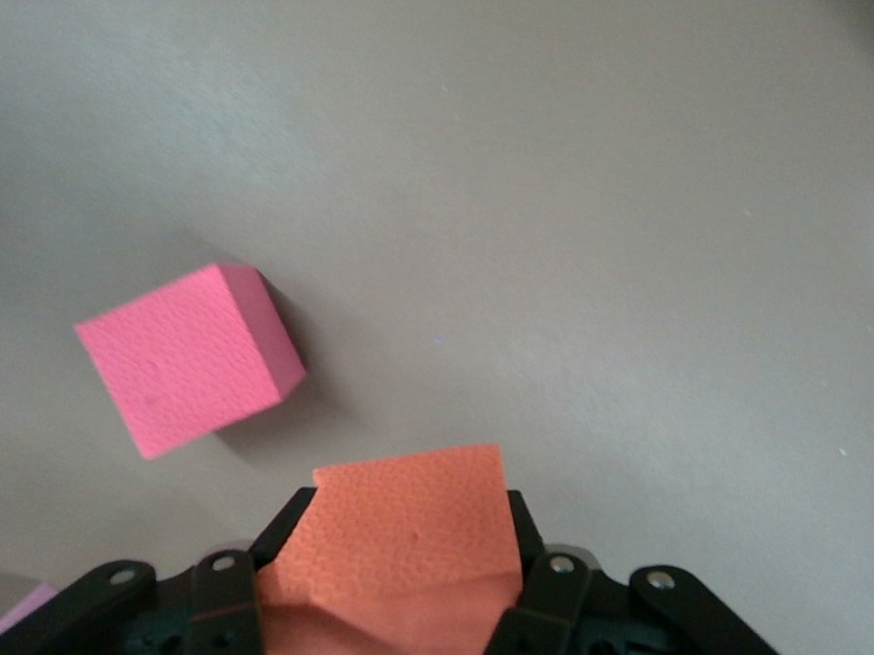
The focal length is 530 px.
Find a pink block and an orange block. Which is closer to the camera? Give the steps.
Pink block: pixel (195, 355), depth ≈ 20.7 cm
Orange block: pixel (399, 556), depth ≈ 11.1 cm
Depths: 11.1 < 20.7
Closer to the camera: orange block
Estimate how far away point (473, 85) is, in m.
0.266
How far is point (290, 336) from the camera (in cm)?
27.0
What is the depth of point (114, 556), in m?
0.273
